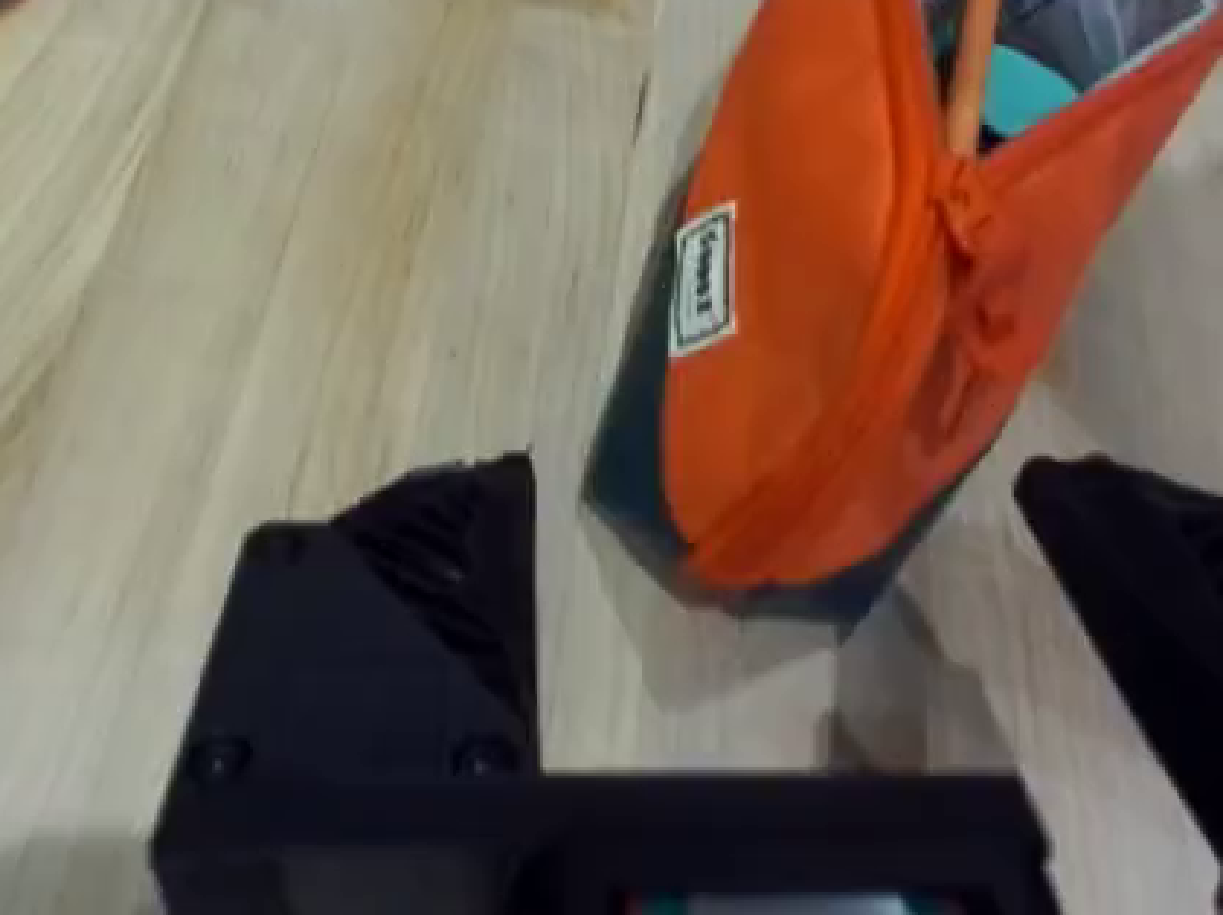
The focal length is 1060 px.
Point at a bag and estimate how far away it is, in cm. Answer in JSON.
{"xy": [870, 262], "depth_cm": 20.8}
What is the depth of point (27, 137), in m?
0.29
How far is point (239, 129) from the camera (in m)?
0.31
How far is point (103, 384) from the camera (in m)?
0.27
